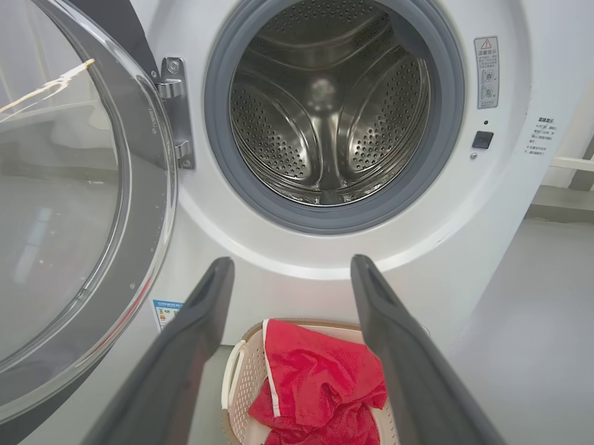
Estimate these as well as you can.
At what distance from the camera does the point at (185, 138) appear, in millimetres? around 425mm
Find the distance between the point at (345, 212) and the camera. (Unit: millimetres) around 477mm
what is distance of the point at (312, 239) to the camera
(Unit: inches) around 19.8in
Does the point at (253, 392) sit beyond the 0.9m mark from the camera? no
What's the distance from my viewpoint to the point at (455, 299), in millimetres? around 488mm
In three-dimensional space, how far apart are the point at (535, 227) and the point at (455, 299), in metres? around 1.063m
